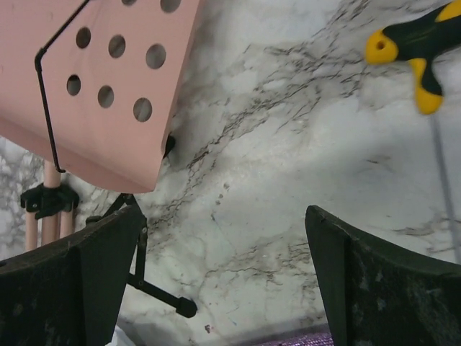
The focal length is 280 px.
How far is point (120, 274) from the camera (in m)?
0.12
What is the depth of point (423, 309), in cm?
5.7
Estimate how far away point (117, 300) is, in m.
0.12
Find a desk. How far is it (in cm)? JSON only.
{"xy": [94, 86], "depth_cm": 24.9}
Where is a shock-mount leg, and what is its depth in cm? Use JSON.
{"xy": [155, 294], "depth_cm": 27.2}
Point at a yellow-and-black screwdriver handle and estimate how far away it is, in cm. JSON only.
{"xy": [418, 50], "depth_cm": 15.6}
